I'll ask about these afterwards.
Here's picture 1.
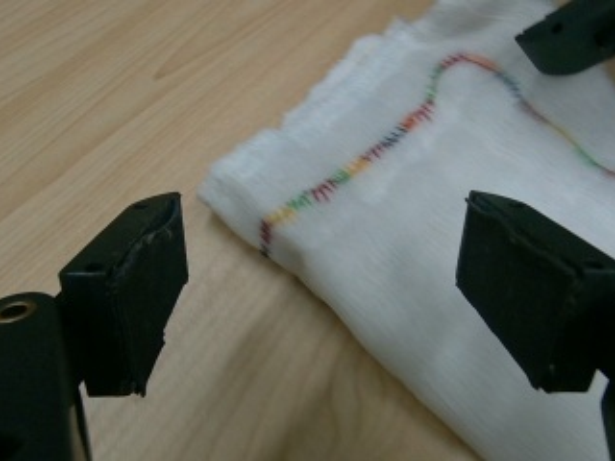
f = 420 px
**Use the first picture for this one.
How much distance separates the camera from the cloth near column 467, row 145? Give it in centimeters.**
About 15.0 centimeters

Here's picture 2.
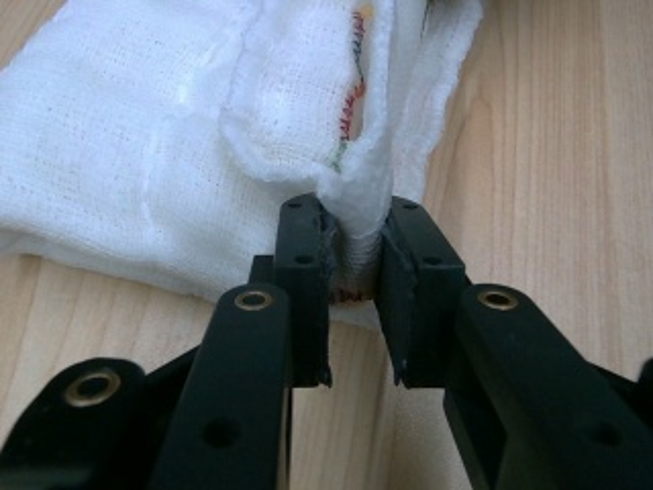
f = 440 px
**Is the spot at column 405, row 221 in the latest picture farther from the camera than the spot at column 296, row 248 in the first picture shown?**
Nope

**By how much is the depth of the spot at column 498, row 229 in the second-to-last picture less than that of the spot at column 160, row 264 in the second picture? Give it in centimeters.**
2.3 centimeters

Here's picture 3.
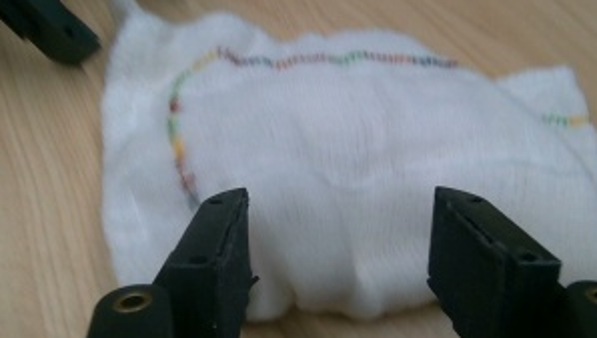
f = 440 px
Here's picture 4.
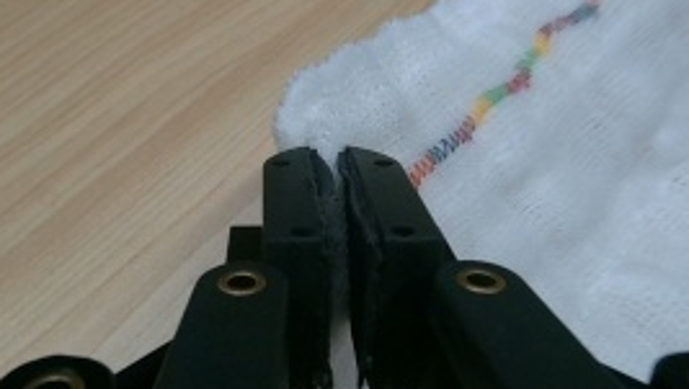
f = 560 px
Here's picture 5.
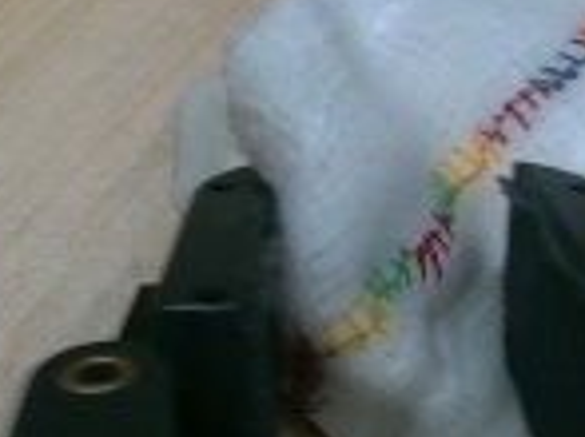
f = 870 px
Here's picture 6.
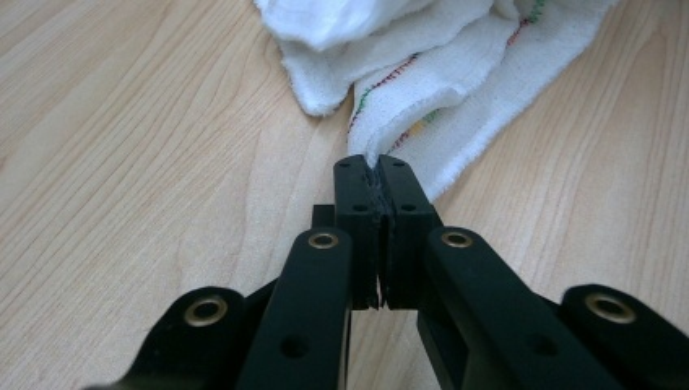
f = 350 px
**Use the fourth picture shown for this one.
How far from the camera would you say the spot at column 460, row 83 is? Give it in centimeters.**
About 14.1 centimeters

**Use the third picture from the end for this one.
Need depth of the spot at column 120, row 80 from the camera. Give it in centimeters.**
About 20.9 centimeters

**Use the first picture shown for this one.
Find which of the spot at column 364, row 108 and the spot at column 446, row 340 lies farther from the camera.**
The spot at column 364, row 108

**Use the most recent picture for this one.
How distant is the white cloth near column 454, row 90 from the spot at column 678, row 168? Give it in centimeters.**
About 9.1 centimeters

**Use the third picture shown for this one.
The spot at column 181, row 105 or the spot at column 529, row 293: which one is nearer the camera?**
The spot at column 529, row 293

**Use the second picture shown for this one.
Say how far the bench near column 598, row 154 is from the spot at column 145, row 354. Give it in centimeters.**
About 14.6 centimeters

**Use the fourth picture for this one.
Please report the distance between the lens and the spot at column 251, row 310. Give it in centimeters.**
About 7.0 centimeters

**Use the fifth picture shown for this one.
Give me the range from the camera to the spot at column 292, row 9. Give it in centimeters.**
About 10.0 centimeters

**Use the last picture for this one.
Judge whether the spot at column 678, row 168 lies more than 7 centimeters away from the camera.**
Yep

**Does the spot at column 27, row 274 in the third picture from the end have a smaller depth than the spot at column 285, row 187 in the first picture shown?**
Nope

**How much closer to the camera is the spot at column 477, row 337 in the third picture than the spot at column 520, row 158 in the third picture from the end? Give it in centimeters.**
6.7 centimeters

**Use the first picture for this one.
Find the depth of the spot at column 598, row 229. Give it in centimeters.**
About 13.2 centimeters

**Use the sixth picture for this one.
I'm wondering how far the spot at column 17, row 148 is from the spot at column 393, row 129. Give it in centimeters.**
About 16.6 centimeters

